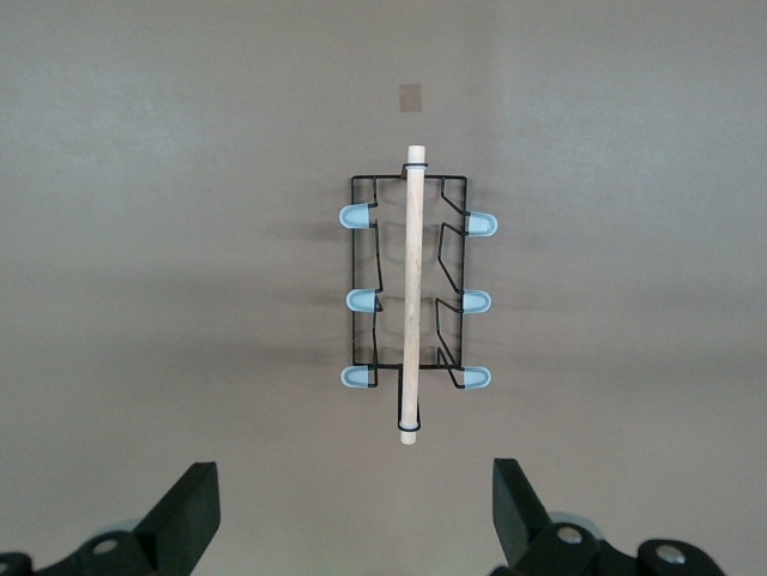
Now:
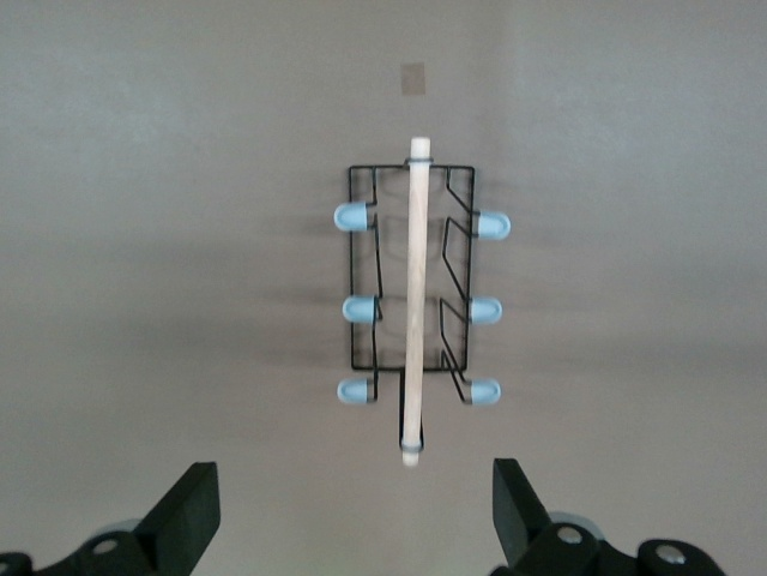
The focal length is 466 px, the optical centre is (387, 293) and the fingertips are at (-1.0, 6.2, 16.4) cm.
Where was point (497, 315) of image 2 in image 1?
[487, 305]
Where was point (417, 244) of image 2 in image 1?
[414, 239]
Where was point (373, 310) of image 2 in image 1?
[374, 303]
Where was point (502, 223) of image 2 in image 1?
[491, 222]
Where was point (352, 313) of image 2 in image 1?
[355, 304]
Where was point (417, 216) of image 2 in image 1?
[414, 213]
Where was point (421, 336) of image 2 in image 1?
[417, 324]
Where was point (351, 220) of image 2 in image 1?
[355, 219]
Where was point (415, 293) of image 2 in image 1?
[412, 283]
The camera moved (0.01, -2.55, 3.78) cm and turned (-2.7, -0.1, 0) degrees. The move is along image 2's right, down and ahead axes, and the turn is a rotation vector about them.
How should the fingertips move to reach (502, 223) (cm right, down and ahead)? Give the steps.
Match in image 1: (491, 222)
Lens distortion: small
With the camera's turn undone = (491, 222) rotated by (2.7, 0.1, 0) degrees = (493, 199)
Shift in y = 199 - 223 = -24 px
Pixels from centre = 199 - 293 = -94 px
Depth = (focal length · move down - pixels from centre · move ahead) / shift = (466 · (-2.55) - (-94) · 3.78) / (-24) = (-1188.3 - (-355.32)) / (-24) = -832.98 / (-24) = 34.7 cm
Right of the camera = (x - centre x) · depth / focal length = (502 - 387) · 34.7 / 466 = 8.6 cm
Down from the camera = (y - centre y) · depth / focal length = (223 - 293) · 34.7 / 466 = -5.2 cm
From the fingertips = (right, down, depth) - fingertips = (8.6, -5.2, 34.7) - (-1.0, 6.2, 16.4) = (9.6, -11.4, 18.3) cm
If I closed now, would that point be between the fingertips? no
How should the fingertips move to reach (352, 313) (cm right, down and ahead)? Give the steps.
Match in image 1: (355, 304)
Lens distortion: small
With the camera's turn undone = (355, 304) rotated by (2.7, 0.1, 0) degrees = (356, 282)
Shift in y = 282 - 313 = -31 px
Pixels from centre = 282 - 293 = -11 px
Depth = (focal length · move down - pixels from centre · move ahead) / shift = (466 · (-2.55) - (-11) · 3.78) / (-31) = (-1188.3 - (-41.58)) / (-31) = -1146.72 / (-31) = 37.0 cm
Right of the camera = (x - centre x) · depth / focal length = (352 - 387) · 37.0 / 466 = -2.8 cm
Down from the camera = (y - centre y) · depth / focal length = (313 - 293) · 37.0 / 466 = 1.6 cm
From the fingertips = (right, down, depth) - fingertips = (-2.8, 1.6, 37.0) - (-1.0, 6.2, 16.4) = (-1.8, -4.6, 20.6) cm
If I closed now, would that point be between the fingertips? no
